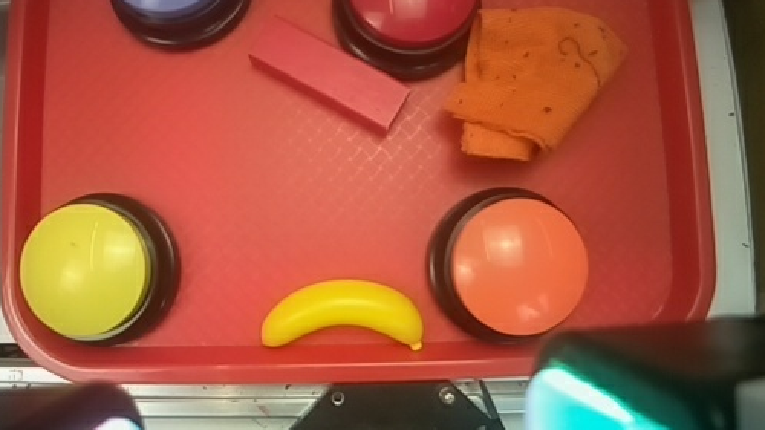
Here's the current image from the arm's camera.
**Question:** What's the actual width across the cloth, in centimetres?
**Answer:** About 7.8cm.

